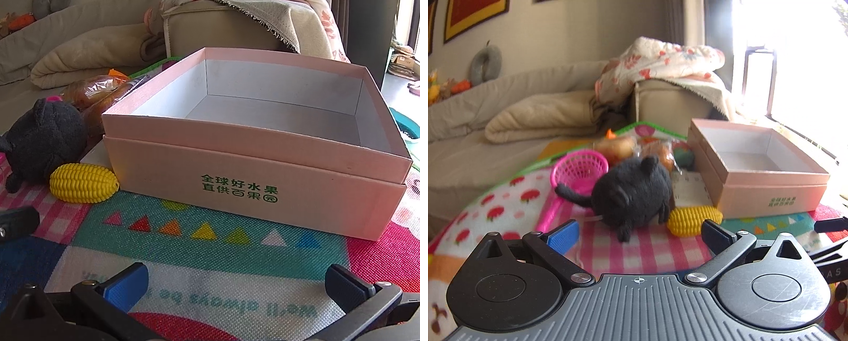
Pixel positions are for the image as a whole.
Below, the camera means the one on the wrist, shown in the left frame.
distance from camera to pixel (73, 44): 66.7 cm.
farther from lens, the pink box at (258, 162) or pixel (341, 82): Pixel (341, 82).
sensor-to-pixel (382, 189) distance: 12.7 cm.
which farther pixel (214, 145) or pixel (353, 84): Pixel (353, 84).
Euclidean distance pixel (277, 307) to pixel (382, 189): 8.7 cm.
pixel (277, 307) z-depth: 12.6 cm.
